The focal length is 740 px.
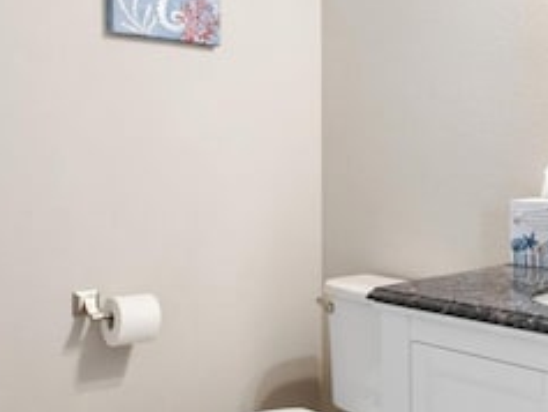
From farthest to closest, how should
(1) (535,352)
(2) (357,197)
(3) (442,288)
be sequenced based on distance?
(2) (357,197) → (3) (442,288) → (1) (535,352)

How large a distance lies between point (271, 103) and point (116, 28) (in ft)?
1.67

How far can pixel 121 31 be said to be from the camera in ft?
6.26

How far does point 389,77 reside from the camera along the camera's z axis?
2.09m

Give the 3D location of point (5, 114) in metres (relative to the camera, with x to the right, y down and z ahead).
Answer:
(-0.58, -0.21, 1.79)

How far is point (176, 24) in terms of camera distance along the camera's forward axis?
1987mm

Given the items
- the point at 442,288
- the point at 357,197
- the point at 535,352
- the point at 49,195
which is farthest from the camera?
the point at 357,197

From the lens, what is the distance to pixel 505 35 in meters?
1.77

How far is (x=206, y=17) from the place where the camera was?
80.3 inches

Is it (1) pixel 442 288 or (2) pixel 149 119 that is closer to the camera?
(1) pixel 442 288

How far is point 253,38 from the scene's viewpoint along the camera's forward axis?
2.16 m

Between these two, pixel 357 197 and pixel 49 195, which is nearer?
pixel 49 195

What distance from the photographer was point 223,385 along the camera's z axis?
215 centimetres

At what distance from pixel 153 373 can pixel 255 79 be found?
841 mm

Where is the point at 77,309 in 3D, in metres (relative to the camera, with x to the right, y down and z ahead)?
(-0.45, 0.24, 1.90)

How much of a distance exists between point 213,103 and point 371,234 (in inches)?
23.1

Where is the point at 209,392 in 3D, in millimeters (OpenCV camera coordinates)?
(-159, 499, 2125)

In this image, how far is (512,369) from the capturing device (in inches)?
46.7

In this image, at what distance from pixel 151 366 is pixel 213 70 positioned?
795mm

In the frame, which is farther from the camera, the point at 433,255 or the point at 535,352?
the point at 433,255

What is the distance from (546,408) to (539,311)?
150 mm

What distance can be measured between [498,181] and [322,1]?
2.86ft

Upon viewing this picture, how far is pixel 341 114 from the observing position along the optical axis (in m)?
2.26
